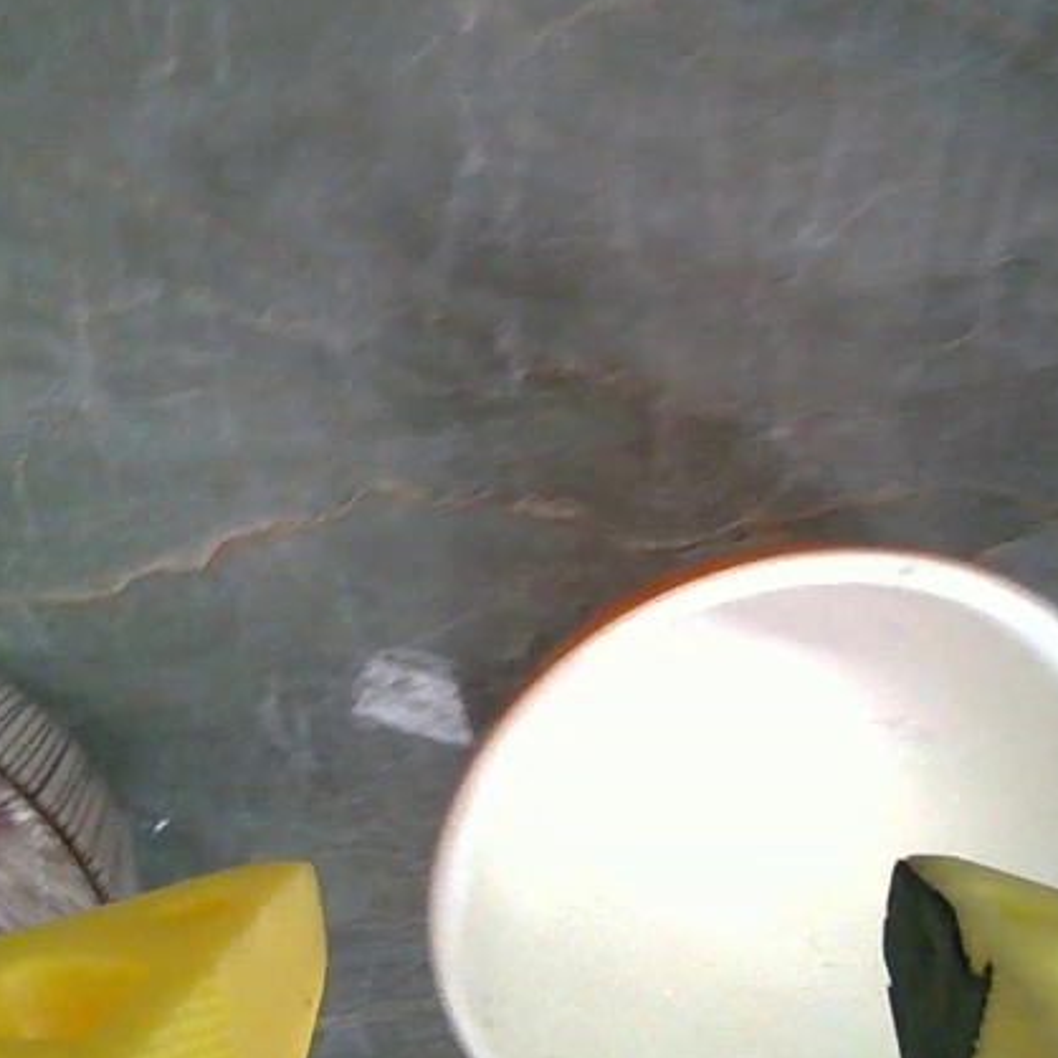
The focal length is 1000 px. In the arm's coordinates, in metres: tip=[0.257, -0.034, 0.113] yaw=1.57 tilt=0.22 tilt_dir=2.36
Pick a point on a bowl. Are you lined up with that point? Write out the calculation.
Bowl: pixel (682, 821)
Going straight down, the gripper lands at: (541, 690)
Gap right in the picture ≈ 0.031 m
Gap up in the picture ≈ -0.053 m
Picture right, in the arm's axes = (cos(yaw), sin(yaw)) = (cos(1.57), sin(1.57)) = (0.001, 1.000)
Picture up, in the arm's axes = (-sin(yaw), cos(yaw)) = (-1.000, 0.001)
Move = gap right · picture right + gap up · picture up = 0.031 · (0.001, 1.000) + (-0.053) · (-1.000, 0.001) = (0.053, 0.031) m
New position = tip + move = (0.257, -0.034) + (0.053, 0.031) = (0.310, -0.003) m
Length of the move = √(0.053² + 0.031²) = 0.061 m
Lined up (within 0.02 m)? 0.061 ≥ 0.02, so no
